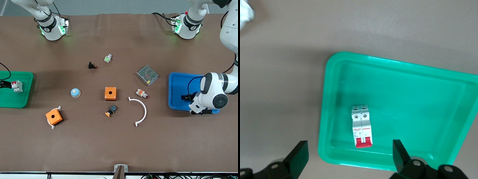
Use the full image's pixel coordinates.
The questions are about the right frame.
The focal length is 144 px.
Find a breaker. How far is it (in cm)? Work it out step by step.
Position in the image: (362, 126)
Edges: (359, 105), (363, 147)
Size in pixels = sqrt((363 - 359)**2 + (147 - 105)**2) = 42 px
Real size ~ 8.8 cm
Depth = focal length * real size / size in pixels = 144 * 8.8 / 42 = 30.2 cm
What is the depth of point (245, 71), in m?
0.299
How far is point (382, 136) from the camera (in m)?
0.355
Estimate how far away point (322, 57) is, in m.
0.293
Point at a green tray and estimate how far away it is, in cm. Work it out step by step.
Position in the image: (407, 96)
Edges: (321, 106), (467, 132)
Size in pixels = sqrt((467 - 321)**2 + (132 - 106)**2) = 148 px
Real size ~ 32.6 cm
Depth = focal length * real size / size in pixels = 144 * 32.6 / 148 = 31.7 cm
